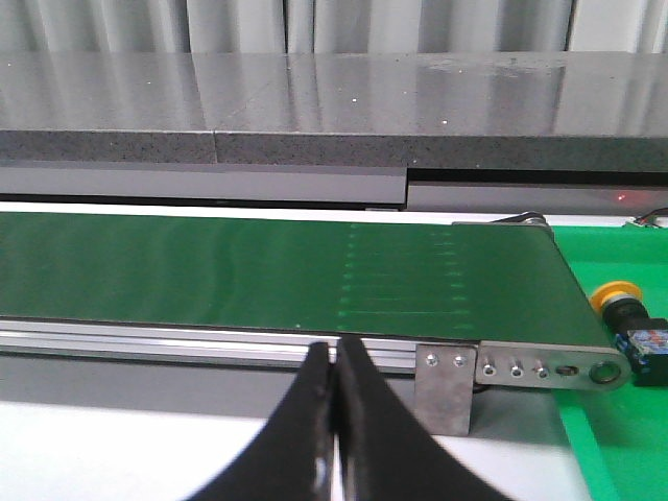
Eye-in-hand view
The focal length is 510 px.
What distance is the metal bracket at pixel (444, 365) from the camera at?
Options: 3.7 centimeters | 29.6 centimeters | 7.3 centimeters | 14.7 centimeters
29.6 centimeters
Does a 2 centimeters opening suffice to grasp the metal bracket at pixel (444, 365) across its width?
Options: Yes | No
No
